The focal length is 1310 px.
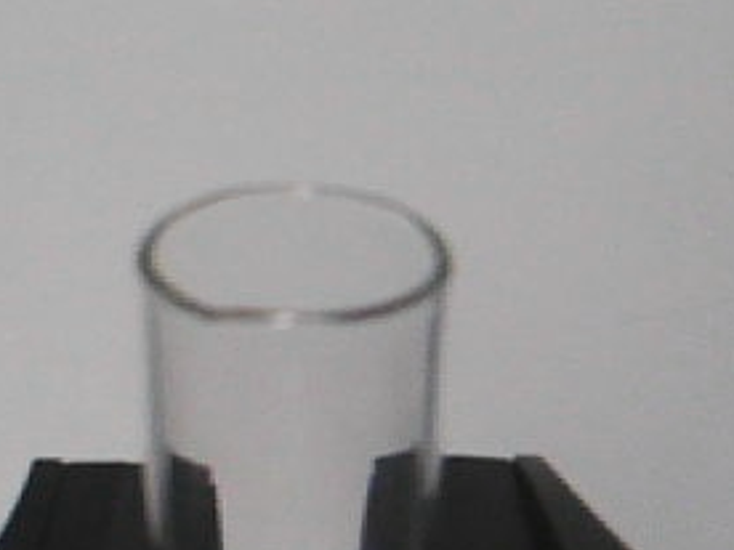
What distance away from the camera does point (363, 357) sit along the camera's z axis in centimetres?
10.3

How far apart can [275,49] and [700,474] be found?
0.286m

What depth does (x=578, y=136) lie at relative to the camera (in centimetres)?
62.1

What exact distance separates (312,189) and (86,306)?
14.0 cm

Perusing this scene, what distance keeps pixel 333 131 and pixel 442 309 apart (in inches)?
4.02

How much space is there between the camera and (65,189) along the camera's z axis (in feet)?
2.230

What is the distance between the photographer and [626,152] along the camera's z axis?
61.7cm

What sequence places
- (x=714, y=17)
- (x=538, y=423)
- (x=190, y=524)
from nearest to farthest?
(x=190, y=524), (x=714, y=17), (x=538, y=423)

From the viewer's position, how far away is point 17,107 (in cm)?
67.7

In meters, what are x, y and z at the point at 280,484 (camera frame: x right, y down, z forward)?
(-0.007, 0.016, 0.101)

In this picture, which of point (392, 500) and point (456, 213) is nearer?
point (392, 500)

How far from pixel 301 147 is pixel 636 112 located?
0.161 metres

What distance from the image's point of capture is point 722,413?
0.627 metres

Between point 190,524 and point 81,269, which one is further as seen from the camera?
point 81,269

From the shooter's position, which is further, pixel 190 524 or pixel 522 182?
pixel 522 182

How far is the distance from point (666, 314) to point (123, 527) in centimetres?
54.4

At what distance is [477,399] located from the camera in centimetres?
65.1

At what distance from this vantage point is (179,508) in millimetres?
100

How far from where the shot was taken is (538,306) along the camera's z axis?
0.637 m

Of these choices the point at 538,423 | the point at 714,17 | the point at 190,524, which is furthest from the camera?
the point at 538,423

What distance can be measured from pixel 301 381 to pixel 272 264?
0.012 m

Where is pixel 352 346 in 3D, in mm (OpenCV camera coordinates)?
(-1, 6, 102)

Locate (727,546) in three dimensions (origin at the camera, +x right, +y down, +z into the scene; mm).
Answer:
(166, 125, 636)
